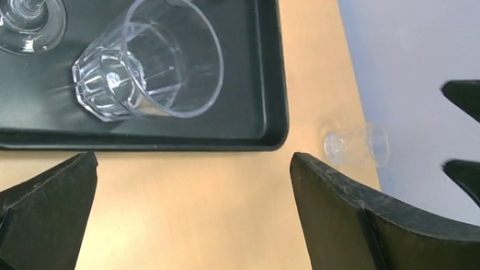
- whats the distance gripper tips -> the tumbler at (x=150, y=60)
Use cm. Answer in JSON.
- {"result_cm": 16.1}
